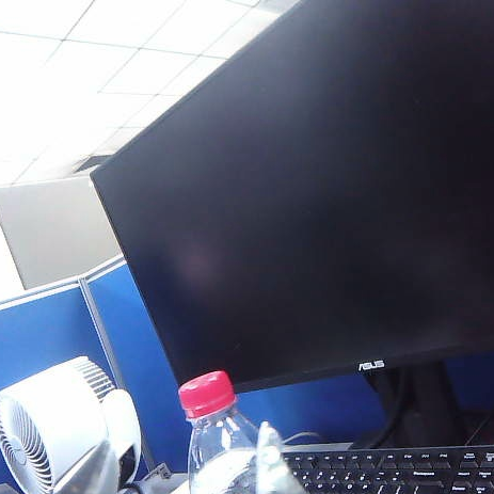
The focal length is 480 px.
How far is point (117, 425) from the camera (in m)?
0.77
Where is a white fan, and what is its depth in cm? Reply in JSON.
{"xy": [54, 427], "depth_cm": 72.2}
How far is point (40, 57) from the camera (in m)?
2.38
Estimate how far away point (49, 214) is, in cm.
184.7
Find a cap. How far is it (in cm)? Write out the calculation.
Location: (205, 393)
Endpoints: (182, 404), (233, 385)
Size in the image = √((233 − 182)² + (404 − 385)²) = 54 px
Real size ≈ 3.0 cm
Depth = focal length × real size ÷ size in the image = 480 × 3.0 ÷ 54 = 26.7 cm
